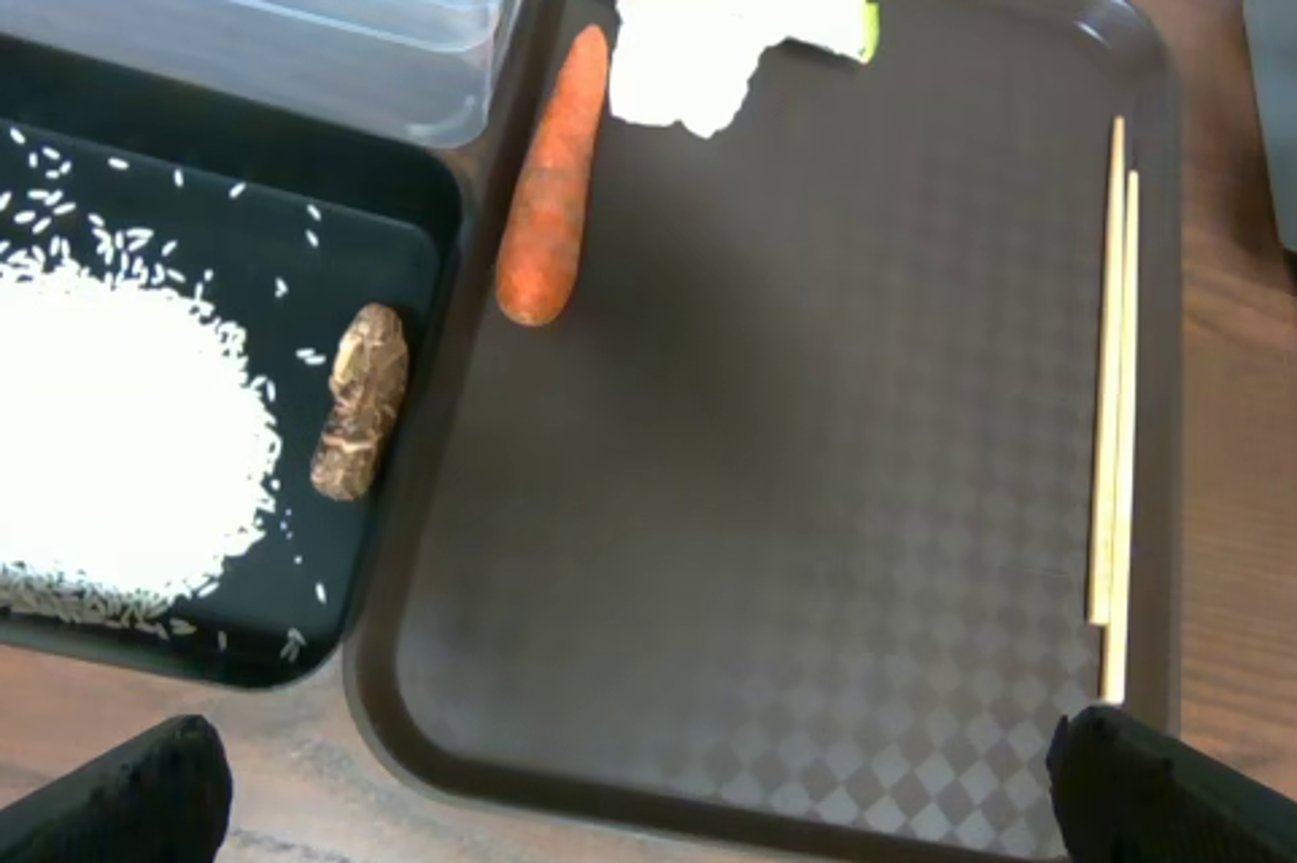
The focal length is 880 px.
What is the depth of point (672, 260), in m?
0.352
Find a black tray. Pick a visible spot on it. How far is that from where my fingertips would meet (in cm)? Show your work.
Where the fingertips would meet: at (633, 758), depth ≈ 9.5 cm
Black tray: at (724, 632), depth ≈ 31.6 cm
Forward = object depth − fingertip depth = 31.6 − 9.5 = 22.1 cm
Right of the fingertips ≈ 3.0 cm
Down from the fingertips ≈ 3.3 cm
Distance = √(forward² + right² + down²) = √(22.1² + 3.0² + 3.3²) = 22.5 cm
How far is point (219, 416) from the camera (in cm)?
30.4
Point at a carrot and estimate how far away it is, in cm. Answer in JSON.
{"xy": [543, 233], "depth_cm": 33.5}
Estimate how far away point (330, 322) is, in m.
0.319
